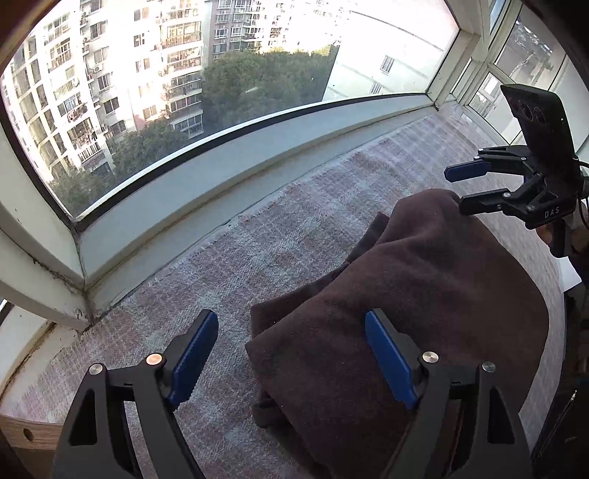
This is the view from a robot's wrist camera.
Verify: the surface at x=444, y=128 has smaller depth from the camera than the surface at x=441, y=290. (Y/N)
N.

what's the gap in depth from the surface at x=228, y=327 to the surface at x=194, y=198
0.021 m.

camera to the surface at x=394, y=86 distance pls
0.333 m.

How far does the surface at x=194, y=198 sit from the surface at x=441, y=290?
0.182 m.

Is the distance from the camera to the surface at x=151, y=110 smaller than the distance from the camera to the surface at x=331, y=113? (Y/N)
Y.

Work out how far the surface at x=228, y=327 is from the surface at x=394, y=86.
0.492 m.

